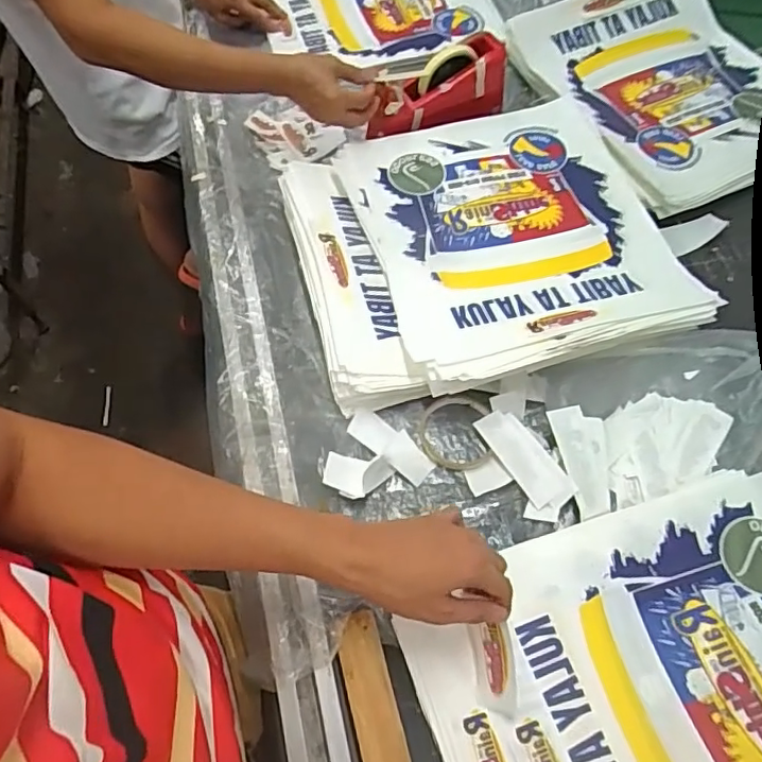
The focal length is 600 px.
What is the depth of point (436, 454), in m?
0.641
